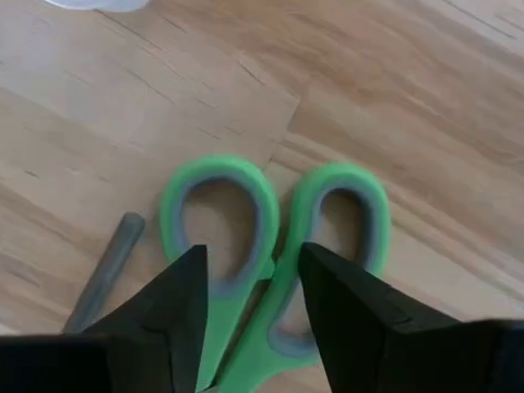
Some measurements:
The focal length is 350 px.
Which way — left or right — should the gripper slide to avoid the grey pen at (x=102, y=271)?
right
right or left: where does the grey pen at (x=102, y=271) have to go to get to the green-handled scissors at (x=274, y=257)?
right
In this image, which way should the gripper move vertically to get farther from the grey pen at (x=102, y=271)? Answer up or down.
up
